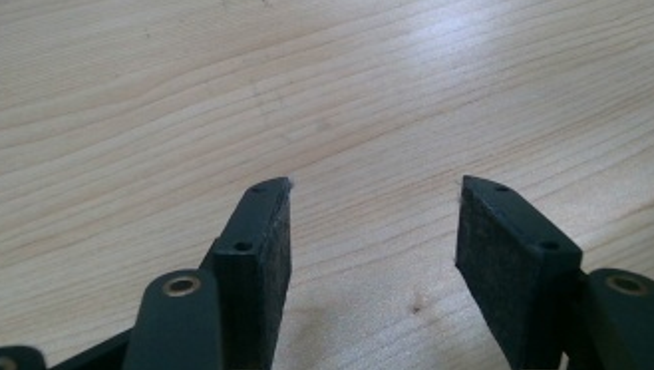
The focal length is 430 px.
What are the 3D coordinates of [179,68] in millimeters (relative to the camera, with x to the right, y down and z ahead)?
(-70, -55, 205)

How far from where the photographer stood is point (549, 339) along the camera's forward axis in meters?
0.075

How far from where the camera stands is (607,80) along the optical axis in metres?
0.178

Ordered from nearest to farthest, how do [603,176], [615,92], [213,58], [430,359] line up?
1. [430,359]
2. [603,176]
3. [615,92]
4. [213,58]

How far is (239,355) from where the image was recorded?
0.248 ft

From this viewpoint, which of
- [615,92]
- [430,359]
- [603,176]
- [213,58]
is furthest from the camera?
[213,58]

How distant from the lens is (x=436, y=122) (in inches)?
6.80

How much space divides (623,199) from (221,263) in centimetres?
13.9

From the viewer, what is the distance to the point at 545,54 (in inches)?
7.50

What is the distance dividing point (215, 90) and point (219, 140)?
31 millimetres

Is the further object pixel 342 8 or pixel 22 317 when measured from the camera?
pixel 342 8

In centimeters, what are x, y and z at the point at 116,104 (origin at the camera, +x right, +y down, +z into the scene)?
(-9.5, -3.6, 19.4)

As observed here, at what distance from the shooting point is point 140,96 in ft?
0.642

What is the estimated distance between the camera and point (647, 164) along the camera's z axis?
0.500 ft

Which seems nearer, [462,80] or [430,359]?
[430,359]

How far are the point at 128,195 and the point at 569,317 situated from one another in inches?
5.87

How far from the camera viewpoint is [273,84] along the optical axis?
0.193 meters

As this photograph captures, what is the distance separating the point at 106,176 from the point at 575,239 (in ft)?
0.563

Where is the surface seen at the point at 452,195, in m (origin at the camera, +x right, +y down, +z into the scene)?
(0.044, 0.004, 0.152)

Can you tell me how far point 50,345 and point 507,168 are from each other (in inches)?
6.40

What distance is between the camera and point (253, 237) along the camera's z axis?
76mm

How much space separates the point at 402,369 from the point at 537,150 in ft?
0.313

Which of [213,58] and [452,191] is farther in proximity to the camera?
[213,58]
